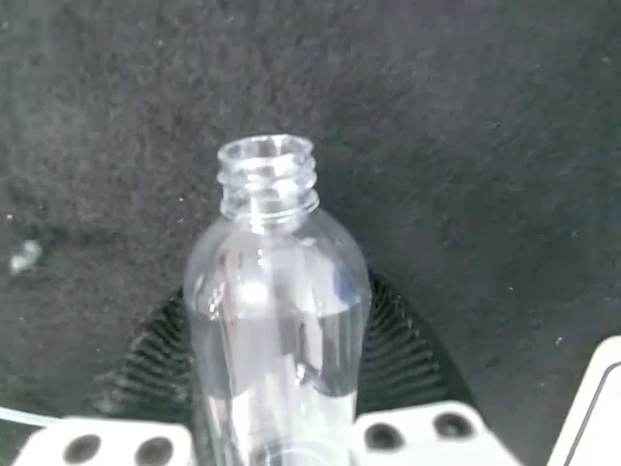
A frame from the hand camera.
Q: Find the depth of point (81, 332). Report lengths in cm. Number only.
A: 14.6
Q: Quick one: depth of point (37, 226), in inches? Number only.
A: 5.1
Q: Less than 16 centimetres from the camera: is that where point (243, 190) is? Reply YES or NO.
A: YES
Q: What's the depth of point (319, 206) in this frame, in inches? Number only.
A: 5.1
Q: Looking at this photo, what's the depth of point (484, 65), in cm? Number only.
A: 11.4
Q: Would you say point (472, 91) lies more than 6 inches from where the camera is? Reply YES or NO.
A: NO
